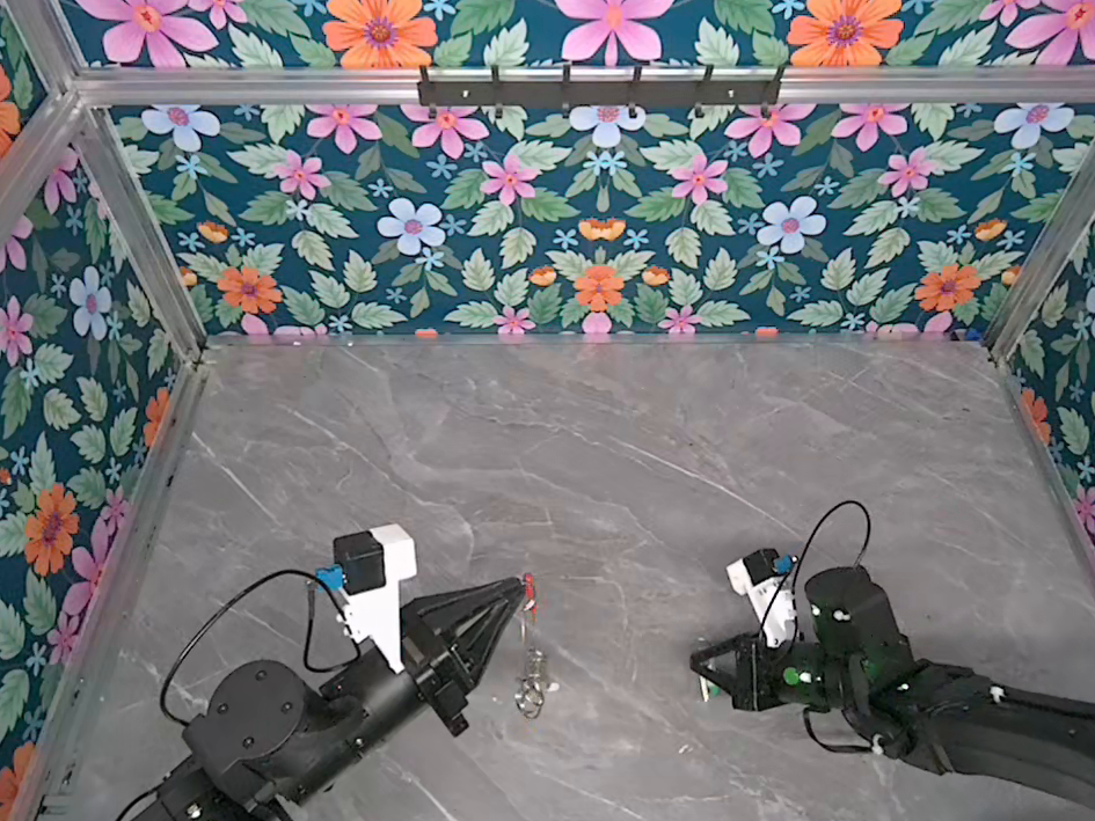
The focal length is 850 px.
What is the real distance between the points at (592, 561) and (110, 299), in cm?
69.2
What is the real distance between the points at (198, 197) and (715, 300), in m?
0.710
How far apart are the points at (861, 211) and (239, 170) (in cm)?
79.3
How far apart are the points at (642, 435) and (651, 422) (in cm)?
3.2
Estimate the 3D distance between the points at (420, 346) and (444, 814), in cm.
64.3
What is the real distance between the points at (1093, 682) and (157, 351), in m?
1.237
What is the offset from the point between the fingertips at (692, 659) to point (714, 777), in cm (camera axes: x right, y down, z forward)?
1.8, 11.2, -2.4
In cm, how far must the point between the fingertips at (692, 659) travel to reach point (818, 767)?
16.3
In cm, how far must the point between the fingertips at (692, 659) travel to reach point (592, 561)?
17.9
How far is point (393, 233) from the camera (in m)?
1.126
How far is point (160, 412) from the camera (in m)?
1.202
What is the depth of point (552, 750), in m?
0.870
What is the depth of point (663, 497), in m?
1.073
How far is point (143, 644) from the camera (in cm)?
94.4
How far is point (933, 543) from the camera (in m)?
1.025
